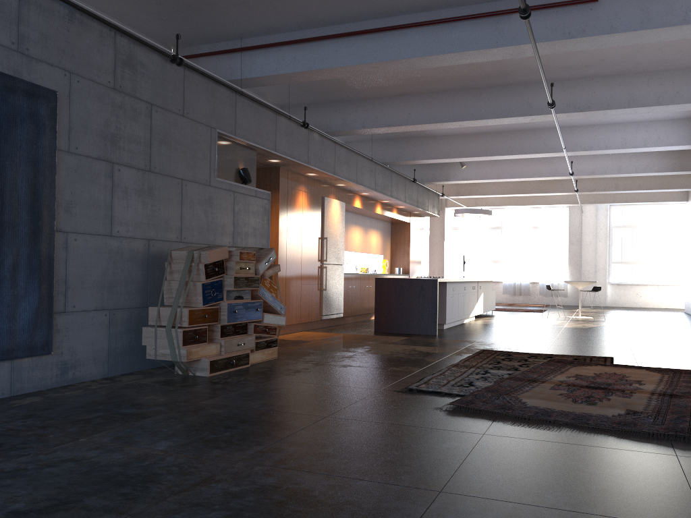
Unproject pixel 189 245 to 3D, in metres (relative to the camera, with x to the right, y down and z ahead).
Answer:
(-2.04, -0.30, 6.72)

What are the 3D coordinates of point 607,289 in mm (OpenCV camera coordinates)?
(8761, 653, 22116)

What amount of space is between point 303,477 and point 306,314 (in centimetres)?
760

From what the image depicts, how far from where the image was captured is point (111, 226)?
18.6 feet

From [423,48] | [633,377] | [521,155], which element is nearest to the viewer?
[633,377]

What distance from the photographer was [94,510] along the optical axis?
8.19 ft

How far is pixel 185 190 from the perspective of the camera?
6.64 meters

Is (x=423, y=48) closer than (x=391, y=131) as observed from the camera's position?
Yes

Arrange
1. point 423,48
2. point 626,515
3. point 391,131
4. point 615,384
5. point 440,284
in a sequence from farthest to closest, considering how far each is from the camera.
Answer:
point 440,284 > point 391,131 > point 423,48 > point 615,384 > point 626,515

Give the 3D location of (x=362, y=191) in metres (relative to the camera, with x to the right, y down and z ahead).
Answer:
(-0.18, -1.65, 12.17)

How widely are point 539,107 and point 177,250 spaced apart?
5880 mm

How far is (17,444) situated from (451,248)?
847 inches

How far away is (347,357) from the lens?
7276 millimetres

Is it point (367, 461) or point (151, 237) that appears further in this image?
point (151, 237)

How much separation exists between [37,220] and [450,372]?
13.1 feet

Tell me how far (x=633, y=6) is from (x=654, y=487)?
4942mm

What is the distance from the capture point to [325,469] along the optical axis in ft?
10.1

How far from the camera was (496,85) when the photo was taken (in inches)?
364

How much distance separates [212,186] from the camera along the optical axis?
711cm

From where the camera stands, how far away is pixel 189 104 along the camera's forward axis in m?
6.70

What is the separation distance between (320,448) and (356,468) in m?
0.41

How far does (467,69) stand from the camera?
8525mm

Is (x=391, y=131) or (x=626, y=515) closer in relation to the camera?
(x=626, y=515)
